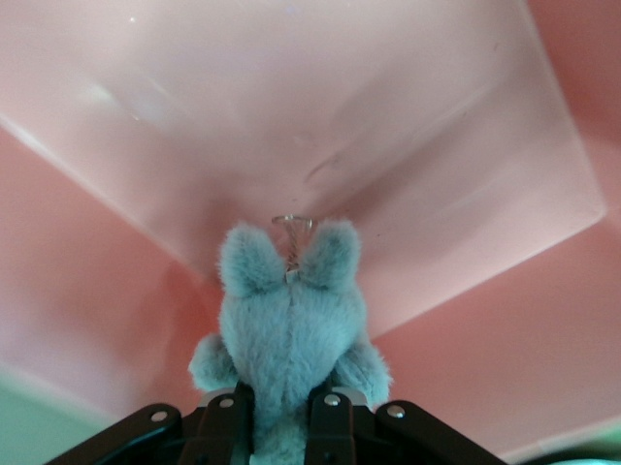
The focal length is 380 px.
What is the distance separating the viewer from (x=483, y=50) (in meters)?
0.169

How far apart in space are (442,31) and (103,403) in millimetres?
220

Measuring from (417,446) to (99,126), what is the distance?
194mm

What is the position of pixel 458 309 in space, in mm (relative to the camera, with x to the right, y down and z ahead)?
(99, 51, 253)

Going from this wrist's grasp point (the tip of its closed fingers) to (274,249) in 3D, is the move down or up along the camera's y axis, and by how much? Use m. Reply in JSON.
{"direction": "up", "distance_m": 0.053}

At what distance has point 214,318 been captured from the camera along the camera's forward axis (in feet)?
0.770

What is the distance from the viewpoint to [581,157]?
0.198 metres

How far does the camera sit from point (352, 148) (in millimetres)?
196

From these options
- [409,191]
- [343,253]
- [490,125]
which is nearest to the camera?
[343,253]

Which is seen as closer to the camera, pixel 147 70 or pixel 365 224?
pixel 147 70

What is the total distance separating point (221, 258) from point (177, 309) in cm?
7.5

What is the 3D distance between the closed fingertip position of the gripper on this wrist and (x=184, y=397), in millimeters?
66

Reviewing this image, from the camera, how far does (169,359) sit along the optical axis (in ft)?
0.641

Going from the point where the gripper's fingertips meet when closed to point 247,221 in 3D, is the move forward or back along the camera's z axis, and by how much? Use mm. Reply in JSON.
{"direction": "forward", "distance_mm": 57}

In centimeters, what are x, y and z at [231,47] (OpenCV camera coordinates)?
(-3.6, -8.3, 16.7)

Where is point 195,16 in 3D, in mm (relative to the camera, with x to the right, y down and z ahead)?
(-50, -93, 160)

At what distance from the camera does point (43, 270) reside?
6.52 inches

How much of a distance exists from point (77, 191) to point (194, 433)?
0.499 ft

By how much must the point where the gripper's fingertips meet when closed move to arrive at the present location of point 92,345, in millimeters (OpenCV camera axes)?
(-88, -9, 4)

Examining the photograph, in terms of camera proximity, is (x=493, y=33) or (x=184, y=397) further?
(x=184, y=397)

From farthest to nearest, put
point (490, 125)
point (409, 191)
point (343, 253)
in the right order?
point (409, 191) → point (490, 125) → point (343, 253)

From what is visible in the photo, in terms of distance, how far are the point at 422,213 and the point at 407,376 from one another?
11.0 centimetres

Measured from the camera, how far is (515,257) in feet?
0.791

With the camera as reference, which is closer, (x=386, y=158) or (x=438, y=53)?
(x=438, y=53)

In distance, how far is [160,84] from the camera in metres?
0.175

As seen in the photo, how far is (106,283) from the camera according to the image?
0.614ft

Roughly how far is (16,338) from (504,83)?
0.239m
